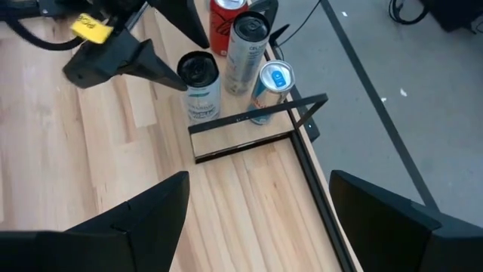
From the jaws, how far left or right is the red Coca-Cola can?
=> 49 millimetres to the left
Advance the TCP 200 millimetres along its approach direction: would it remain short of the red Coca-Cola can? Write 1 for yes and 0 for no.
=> 1
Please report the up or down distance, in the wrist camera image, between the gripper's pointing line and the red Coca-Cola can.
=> 61 millimetres up
